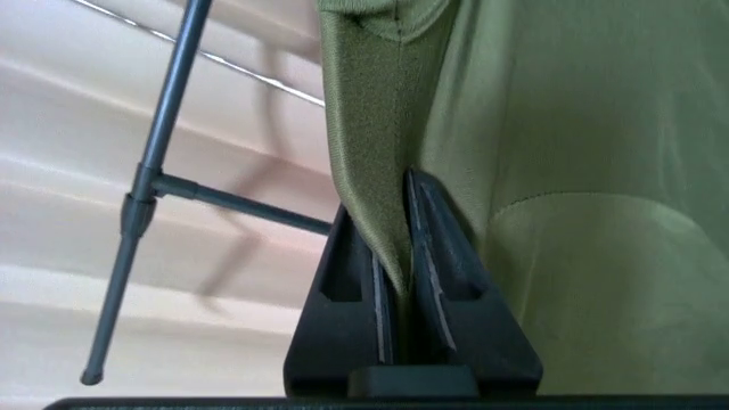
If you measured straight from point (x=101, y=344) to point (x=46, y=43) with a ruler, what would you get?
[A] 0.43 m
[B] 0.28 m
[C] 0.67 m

A

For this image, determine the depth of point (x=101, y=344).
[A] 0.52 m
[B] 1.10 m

A

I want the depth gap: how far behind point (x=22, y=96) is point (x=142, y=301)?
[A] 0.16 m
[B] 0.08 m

A

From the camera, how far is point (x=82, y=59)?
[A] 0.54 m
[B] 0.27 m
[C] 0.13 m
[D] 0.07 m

A

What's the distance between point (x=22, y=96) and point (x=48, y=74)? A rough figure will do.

0.05 m

